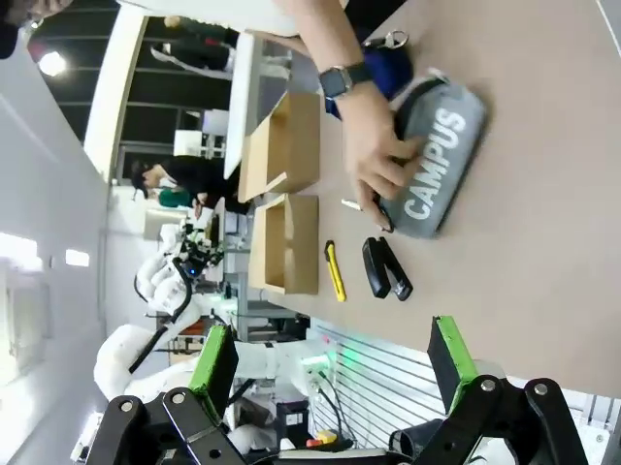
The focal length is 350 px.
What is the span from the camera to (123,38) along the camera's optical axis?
17.014 ft

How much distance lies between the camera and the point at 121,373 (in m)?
0.88

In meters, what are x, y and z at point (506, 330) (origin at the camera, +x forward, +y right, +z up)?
(0.351, 0.222, -0.103)

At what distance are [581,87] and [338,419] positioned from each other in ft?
3.31

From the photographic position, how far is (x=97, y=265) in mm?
4996

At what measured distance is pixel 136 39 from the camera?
5289mm

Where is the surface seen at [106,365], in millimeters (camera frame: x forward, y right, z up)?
(876, -599, -368)

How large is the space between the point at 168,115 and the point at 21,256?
439.6cm

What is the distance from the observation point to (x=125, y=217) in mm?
5608

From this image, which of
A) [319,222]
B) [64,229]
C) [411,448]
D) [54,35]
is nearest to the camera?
[411,448]

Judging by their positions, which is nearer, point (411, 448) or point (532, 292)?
point (532, 292)

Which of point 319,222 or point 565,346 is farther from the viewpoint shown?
point 319,222

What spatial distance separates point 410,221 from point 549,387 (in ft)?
1.29

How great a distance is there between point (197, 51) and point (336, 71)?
3.71 meters

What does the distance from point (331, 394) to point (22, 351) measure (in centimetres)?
274.9

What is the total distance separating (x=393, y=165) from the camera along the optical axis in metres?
0.41

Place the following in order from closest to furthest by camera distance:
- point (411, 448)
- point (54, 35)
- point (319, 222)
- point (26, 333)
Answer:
point (411, 448) < point (319, 222) < point (26, 333) < point (54, 35)

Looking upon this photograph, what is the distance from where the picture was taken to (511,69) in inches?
13.44

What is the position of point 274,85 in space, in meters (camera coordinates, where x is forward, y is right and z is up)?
(2.324, -0.256, 1.088)

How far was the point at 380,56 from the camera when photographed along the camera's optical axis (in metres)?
0.49

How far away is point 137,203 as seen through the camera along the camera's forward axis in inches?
224.67

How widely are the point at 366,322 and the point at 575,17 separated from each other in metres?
0.59

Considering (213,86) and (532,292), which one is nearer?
(532,292)
